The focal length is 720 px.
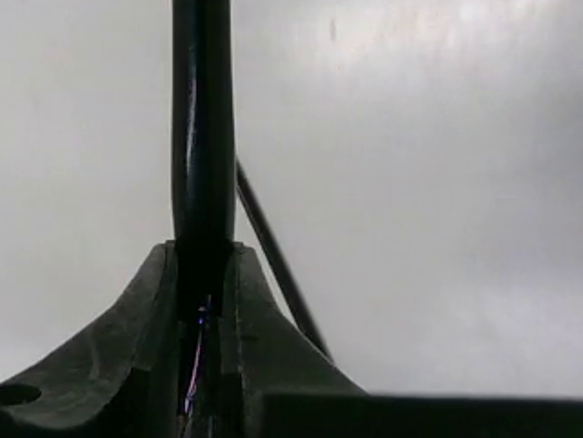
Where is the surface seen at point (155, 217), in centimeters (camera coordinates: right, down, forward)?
(-7.5, -0.1, 38.6)

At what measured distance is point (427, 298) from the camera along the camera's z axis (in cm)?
32.1

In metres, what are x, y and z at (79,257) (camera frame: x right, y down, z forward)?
(-0.129, 0.023, 0.427)

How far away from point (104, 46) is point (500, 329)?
0.240 meters

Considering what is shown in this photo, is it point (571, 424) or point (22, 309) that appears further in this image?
point (22, 309)

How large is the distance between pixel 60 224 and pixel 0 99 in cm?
8.6

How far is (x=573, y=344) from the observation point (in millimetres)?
296

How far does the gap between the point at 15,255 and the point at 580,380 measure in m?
0.339

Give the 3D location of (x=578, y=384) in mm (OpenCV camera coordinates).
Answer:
(115, 66, 300)

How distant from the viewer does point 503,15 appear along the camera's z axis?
0.270 m

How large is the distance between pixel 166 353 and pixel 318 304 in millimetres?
263

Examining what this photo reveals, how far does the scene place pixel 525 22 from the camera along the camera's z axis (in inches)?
10.51

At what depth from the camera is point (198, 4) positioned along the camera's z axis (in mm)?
123

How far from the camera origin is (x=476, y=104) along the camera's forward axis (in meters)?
0.285

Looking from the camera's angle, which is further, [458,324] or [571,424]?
[458,324]

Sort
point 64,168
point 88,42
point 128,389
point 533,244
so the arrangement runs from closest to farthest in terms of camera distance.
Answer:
1. point 128,389
2. point 533,244
3. point 88,42
4. point 64,168

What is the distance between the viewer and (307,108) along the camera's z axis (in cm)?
32.2

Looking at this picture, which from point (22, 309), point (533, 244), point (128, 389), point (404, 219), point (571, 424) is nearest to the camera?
point (571, 424)

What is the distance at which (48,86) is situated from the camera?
1.307 feet

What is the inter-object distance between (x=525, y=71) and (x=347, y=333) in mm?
146

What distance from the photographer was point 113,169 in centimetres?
39.1

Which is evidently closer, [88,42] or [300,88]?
[300,88]

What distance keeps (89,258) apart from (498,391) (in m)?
0.239
